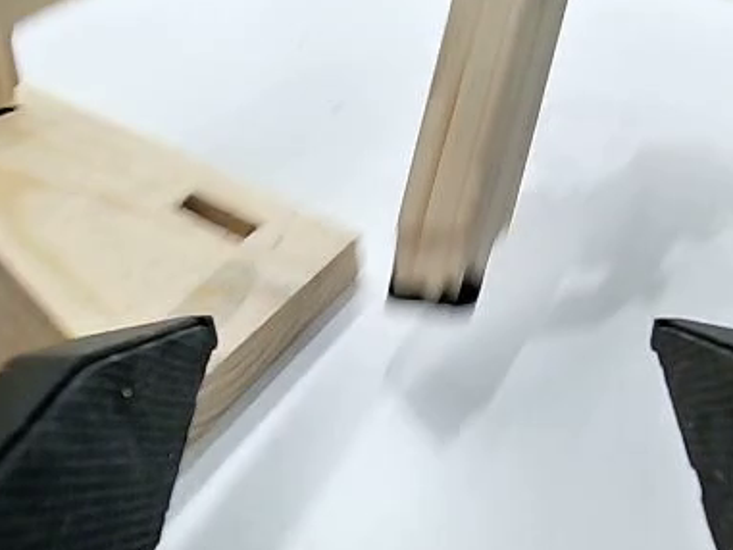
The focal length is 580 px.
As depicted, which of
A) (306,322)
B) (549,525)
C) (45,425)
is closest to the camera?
(45,425)

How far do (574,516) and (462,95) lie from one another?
0.134m

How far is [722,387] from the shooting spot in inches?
2.89

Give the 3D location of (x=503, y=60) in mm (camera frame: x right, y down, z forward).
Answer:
(38, -59, 158)

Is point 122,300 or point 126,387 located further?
point 122,300

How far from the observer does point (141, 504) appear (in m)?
0.078

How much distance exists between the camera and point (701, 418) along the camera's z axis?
80mm

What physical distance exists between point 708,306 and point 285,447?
7.71 inches

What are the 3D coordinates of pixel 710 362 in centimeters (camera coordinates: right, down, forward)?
(4.8, 1.2, 7.7)

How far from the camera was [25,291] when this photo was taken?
0.124 metres

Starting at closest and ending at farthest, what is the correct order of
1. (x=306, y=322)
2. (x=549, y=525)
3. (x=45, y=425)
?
(x=45, y=425) < (x=549, y=525) < (x=306, y=322)

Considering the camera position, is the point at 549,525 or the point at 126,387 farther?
the point at 549,525

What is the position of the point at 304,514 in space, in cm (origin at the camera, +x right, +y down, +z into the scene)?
(-1.8, 7.3, 17.7)

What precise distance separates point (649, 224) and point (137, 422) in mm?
283

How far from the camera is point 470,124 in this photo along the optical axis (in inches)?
6.48

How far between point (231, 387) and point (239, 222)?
0.241ft

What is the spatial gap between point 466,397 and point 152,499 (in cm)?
14.6

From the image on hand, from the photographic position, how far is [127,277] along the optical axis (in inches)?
8.35

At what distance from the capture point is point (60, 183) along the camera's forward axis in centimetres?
24.9

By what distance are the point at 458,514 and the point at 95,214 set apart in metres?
0.174

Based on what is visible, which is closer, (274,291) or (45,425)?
(45,425)

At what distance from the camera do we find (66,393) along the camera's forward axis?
0.065 m

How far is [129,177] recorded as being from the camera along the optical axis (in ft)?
0.838
